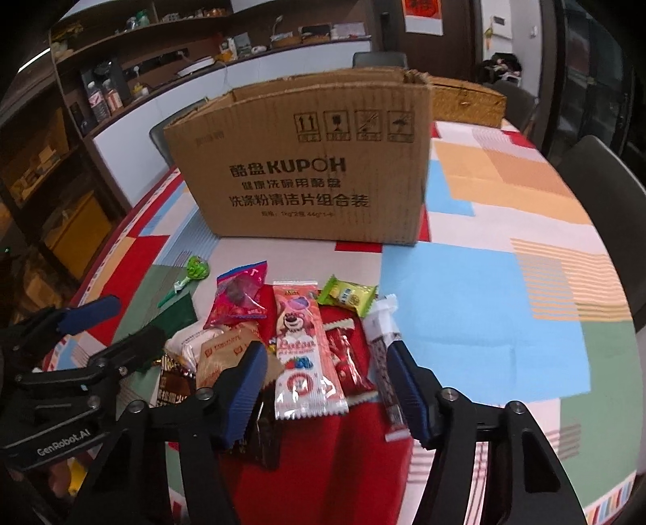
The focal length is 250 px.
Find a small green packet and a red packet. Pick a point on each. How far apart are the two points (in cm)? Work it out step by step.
Small green packet: pixel (347, 297), depth ≈ 19.4 cm
Red packet: pixel (347, 364), depth ≈ 15.8 cm
Offset in the image plane ≈ 4.2 cm
Depth offset = 19.4 − 15.8 = 3.6 cm
Distance = √(offset in the image plane² + depth offset²) = √(4.2² + 3.6²) = 5.5 cm
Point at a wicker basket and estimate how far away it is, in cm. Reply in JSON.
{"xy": [464, 101], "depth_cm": 38.8}
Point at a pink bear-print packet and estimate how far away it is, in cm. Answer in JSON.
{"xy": [303, 351], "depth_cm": 14.8}
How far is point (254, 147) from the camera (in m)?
0.171
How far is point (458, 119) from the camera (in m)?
0.426
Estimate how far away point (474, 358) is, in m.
0.159
